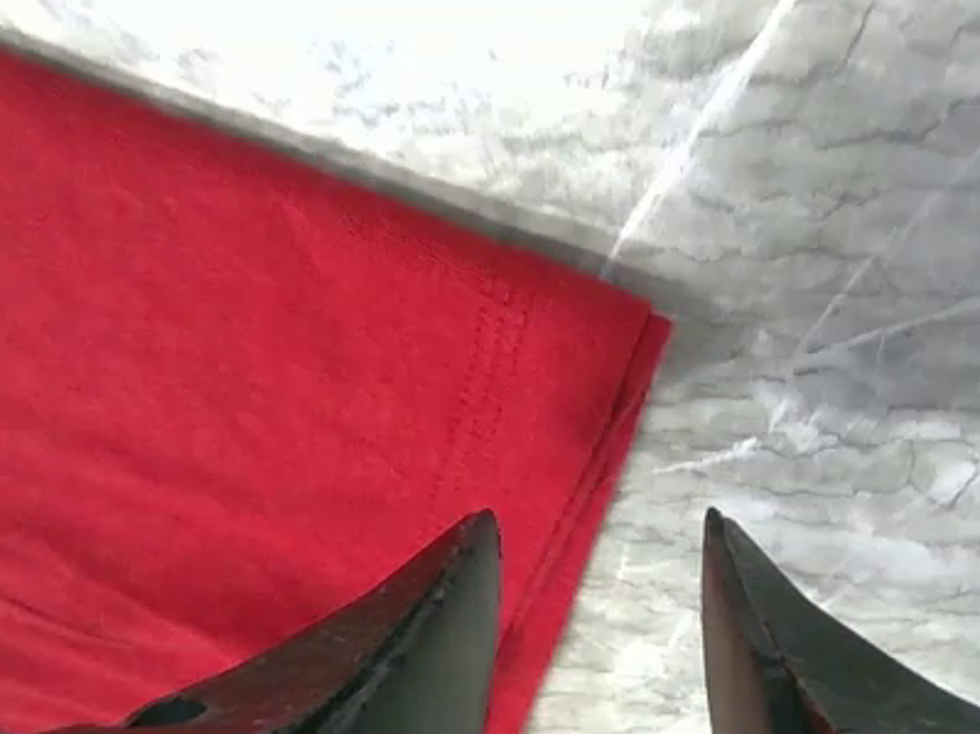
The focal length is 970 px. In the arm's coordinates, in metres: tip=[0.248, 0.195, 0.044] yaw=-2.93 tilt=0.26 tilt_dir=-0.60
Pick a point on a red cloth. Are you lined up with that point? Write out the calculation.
Red cloth: at (165, 384)
Going straight down, the gripper lands at: (632, 417)
Error right in the picture: about -0.091 m
Error up in the picture: about -0.003 m
Picture right, in the arm's axes = (cos(yaw), sin(yaw)) = (cos(-2.93), sin(-2.93)) = (-0.978, -0.210)
Picture up, in the arm's axes = (-sin(yaw), cos(yaw)) = (0.210, -0.978)
Move = error right * picture right + error up * picture up = -0.091 * (-0.978, -0.210) + (-0.003) * (0.210, -0.978) = (0.088, 0.022) m
New position = tip + move = (0.248, 0.195) + (0.088, 0.022) = (0.336, 0.217) m
Distance to move = sqrt(0.088^2 + 0.022^2) = 0.091 m
Lined up (within 0.02 m)? 0.091 >= 0.02, so no
